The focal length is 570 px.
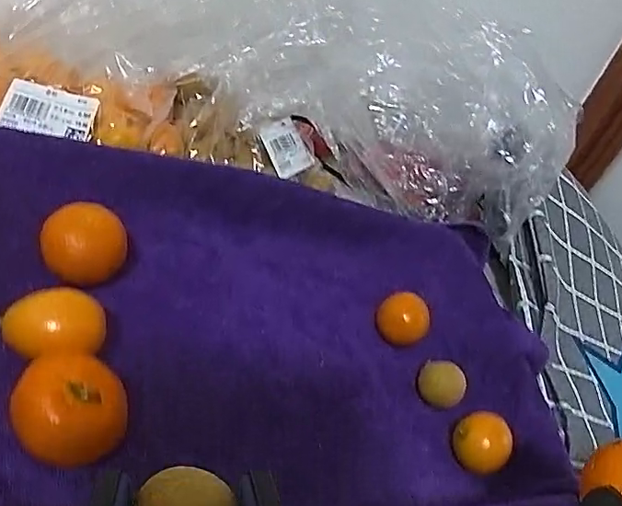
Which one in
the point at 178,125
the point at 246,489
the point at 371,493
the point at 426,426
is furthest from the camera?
the point at 178,125

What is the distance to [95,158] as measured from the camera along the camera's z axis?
27.8 cm

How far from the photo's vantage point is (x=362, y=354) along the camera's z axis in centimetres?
31.4

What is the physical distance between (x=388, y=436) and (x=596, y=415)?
208mm

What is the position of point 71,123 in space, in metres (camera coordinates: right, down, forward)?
(-0.136, -0.080, 0.305)

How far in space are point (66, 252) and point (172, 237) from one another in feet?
0.249

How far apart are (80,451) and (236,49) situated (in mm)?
299

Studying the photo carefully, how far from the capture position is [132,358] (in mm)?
235

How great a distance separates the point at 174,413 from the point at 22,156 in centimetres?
15.0

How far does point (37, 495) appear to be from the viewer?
0.169 metres

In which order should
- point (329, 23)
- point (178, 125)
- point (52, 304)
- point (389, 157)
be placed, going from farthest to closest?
point (389, 157), point (329, 23), point (178, 125), point (52, 304)

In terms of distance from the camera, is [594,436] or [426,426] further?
[594,436]

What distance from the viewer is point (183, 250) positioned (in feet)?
0.989

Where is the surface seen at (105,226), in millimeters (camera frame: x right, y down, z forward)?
(-92, -13, 246)

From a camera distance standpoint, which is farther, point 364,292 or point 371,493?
point 364,292

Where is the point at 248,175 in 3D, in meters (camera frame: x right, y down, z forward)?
(-0.035, -0.045, 0.327)

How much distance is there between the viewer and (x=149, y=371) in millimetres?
235

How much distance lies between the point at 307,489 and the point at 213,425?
0.051 metres

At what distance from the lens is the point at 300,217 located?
0.347m

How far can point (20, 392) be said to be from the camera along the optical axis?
17.1cm

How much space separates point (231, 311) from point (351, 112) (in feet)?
0.639

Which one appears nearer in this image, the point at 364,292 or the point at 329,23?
the point at 364,292

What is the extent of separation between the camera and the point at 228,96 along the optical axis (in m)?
0.369
